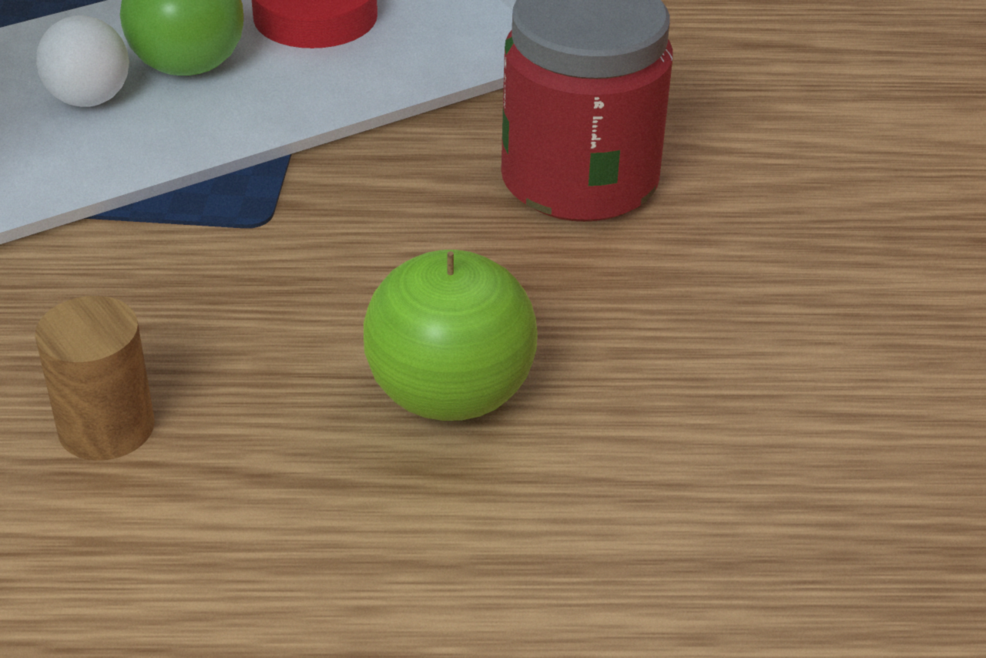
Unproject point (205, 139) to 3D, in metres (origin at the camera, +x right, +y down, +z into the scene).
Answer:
(-0.145, -0.095, 0.793)

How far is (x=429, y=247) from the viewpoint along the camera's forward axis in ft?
2.443

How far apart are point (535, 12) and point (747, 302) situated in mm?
164

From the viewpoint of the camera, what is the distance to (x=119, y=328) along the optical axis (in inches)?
24.26

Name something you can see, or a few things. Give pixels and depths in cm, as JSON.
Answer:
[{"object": "ball", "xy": [82, 61], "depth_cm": 78.0}]

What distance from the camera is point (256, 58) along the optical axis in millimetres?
850

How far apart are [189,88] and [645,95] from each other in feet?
0.834

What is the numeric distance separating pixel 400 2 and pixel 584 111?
22.5cm

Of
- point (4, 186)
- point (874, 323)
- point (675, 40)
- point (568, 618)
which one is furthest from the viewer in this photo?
point (675, 40)

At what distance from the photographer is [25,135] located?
31.16 inches

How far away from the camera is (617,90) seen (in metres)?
0.709

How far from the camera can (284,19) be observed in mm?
850

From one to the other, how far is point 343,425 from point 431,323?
0.229ft

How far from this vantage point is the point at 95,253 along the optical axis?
0.736 metres

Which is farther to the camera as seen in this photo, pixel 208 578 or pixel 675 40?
pixel 675 40

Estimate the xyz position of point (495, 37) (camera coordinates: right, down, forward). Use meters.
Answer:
(0.001, -0.161, 0.871)

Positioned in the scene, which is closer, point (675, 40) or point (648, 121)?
point (648, 121)

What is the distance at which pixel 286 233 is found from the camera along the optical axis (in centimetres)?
75.0
